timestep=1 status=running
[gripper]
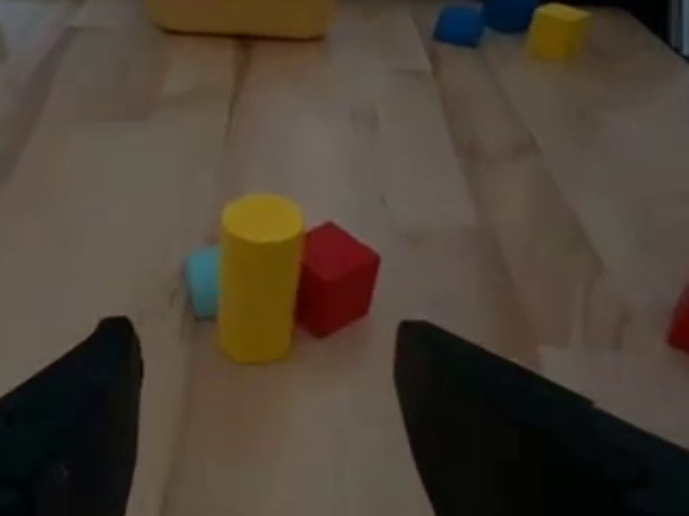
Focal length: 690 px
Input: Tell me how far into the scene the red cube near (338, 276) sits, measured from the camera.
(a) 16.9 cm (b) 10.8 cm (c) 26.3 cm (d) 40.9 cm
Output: c
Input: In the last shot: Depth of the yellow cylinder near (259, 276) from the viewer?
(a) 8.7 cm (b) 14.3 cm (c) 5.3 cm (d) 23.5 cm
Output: d
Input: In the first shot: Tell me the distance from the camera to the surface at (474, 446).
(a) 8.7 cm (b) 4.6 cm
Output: a
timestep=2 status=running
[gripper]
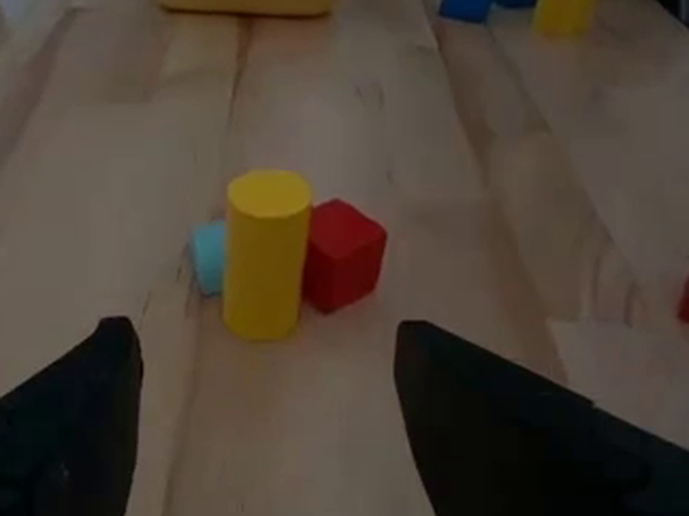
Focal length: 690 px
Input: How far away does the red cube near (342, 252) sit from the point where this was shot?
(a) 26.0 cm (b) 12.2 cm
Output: a
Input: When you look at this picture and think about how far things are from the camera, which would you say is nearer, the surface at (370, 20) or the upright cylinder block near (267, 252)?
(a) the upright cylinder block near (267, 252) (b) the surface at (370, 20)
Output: a
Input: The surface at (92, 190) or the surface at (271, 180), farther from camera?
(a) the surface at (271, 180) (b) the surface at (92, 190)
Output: b
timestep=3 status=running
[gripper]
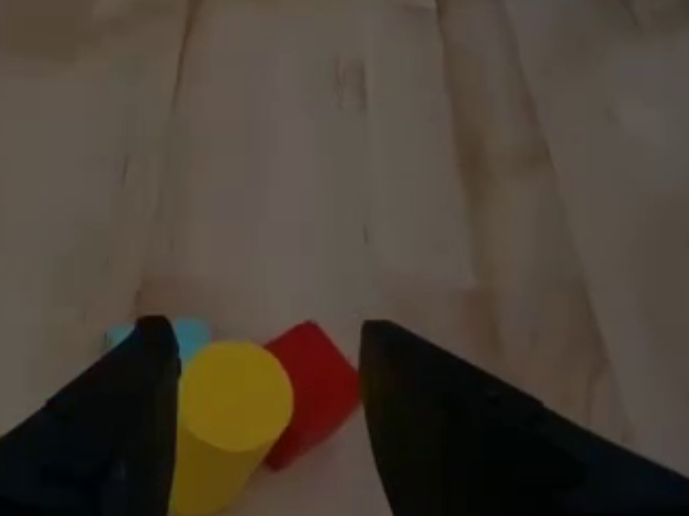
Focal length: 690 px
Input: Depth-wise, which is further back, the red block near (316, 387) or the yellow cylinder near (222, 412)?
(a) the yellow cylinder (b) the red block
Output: b
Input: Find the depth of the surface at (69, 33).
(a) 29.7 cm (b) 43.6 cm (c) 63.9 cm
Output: a
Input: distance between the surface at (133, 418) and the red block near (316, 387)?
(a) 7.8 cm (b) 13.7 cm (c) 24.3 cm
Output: b
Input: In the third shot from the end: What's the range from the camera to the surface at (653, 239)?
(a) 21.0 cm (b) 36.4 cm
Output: b
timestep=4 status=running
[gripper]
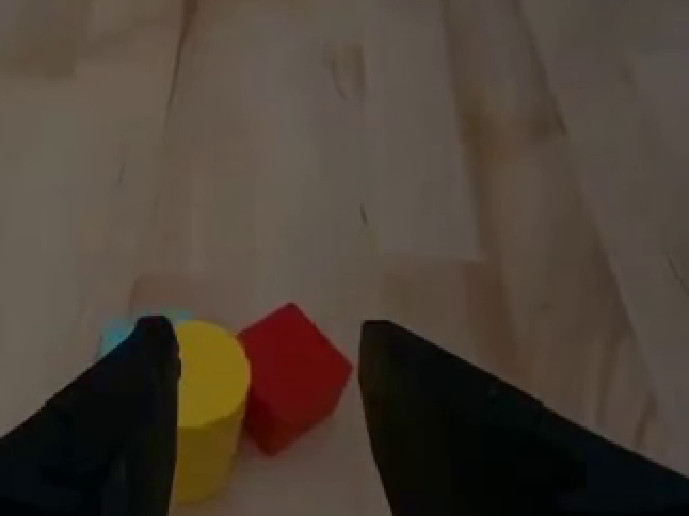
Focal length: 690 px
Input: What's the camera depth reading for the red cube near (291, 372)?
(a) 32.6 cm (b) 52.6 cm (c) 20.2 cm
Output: c
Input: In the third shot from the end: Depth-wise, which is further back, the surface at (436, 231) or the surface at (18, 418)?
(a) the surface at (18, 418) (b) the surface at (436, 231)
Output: b
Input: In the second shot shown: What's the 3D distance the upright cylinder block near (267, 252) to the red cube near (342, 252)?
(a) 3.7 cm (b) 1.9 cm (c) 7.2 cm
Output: a
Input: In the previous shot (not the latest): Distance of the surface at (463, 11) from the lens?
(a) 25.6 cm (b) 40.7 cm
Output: b
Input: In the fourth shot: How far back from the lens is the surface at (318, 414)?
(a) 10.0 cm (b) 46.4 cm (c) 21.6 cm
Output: c
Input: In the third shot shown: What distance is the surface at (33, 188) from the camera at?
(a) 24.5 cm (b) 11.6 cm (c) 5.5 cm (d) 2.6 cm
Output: a
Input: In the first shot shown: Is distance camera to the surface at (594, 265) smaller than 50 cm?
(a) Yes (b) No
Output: a
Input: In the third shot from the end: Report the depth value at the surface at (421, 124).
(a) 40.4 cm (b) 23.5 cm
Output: a
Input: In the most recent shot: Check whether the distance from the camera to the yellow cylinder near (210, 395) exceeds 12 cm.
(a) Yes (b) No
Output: a
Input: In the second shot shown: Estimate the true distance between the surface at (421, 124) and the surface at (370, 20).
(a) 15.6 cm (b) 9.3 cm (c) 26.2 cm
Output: a
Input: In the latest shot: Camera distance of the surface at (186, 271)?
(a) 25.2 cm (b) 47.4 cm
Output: a
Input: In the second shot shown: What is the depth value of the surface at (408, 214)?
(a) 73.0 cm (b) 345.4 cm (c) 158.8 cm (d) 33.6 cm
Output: d
